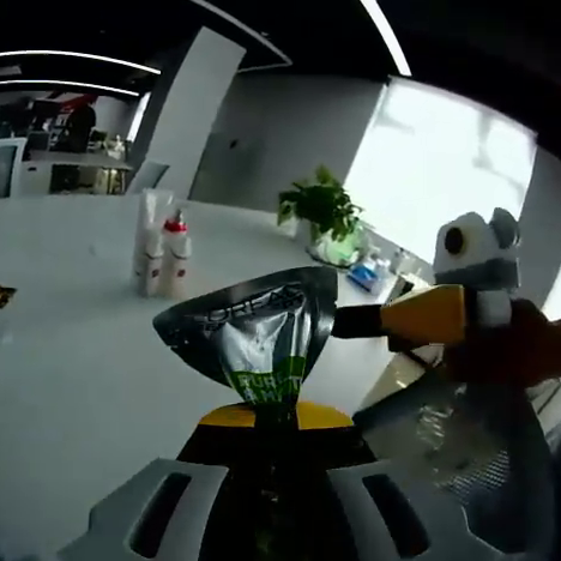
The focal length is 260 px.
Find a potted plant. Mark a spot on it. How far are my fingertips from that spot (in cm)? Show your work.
Where the fingertips would meet: pixel (275, 385), depth ≈ 12.4 cm
Potted plant: pixel (319, 203), depth ≈ 108.6 cm
Ahead = object depth − fingertip depth = 108.6 − 12.4 = 96.2 cm
Right of the fingertips ≈ 17.6 cm
Down from the fingertips ≈ -42.6 cm
Straight-line distance = √(ahead² + right² + down²) = √(96.2² + 17.6² + (-42.6)²) = 106.7 cm
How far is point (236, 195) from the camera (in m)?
3.176
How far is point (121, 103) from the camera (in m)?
3.690
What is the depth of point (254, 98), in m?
2.818
